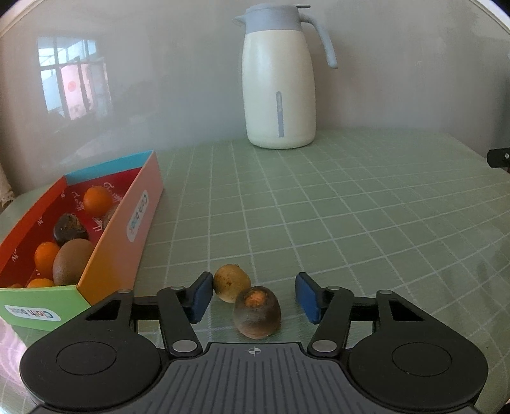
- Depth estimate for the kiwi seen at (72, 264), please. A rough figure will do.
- 143 mm
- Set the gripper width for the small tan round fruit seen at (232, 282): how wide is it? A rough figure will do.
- 23 mm
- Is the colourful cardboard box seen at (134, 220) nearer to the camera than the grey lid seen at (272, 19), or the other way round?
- the colourful cardboard box
